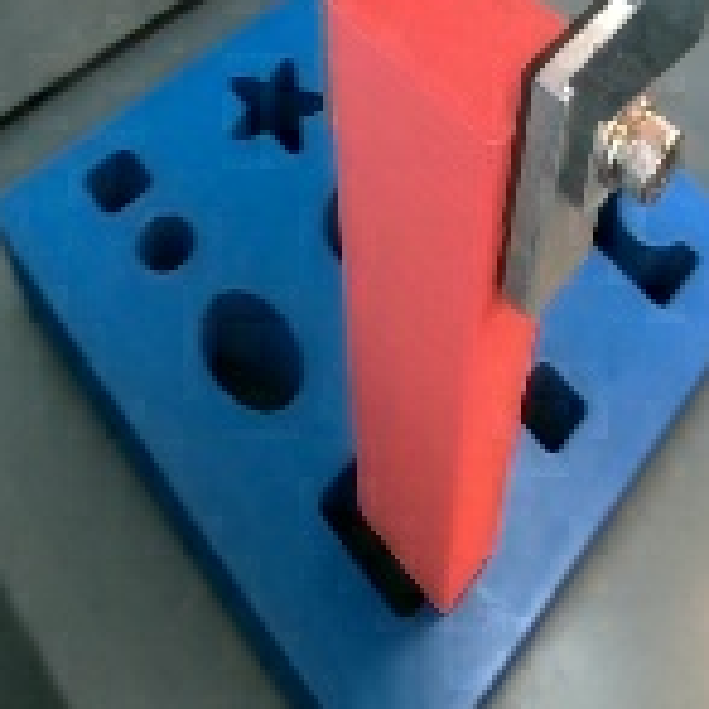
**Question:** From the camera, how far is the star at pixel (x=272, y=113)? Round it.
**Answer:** Approx. 14 in.

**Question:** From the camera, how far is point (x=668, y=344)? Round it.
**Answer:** Approx. 11 in.

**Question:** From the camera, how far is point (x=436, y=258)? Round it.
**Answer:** Approx. 6 in.

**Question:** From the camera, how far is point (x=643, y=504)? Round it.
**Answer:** Approx. 12 in.

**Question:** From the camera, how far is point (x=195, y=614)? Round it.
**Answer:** Approx. 11 in.

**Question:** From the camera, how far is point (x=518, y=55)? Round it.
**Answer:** Approx. 5 in.

